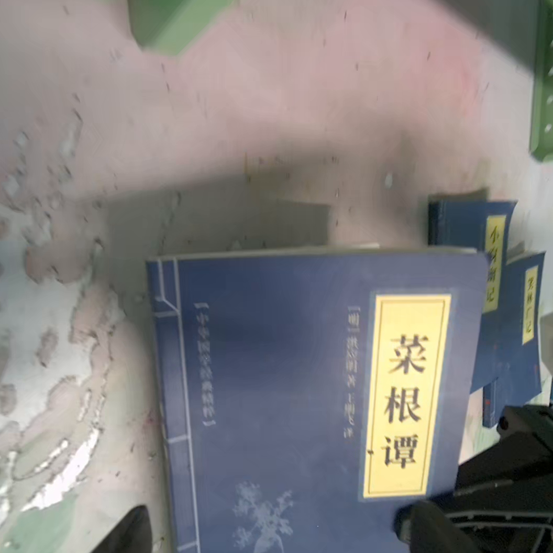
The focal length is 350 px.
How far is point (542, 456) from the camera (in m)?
0.16
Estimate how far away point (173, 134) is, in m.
0.16
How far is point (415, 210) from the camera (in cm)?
29.4
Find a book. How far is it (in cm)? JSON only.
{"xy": [316, 348], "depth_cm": 13.4}
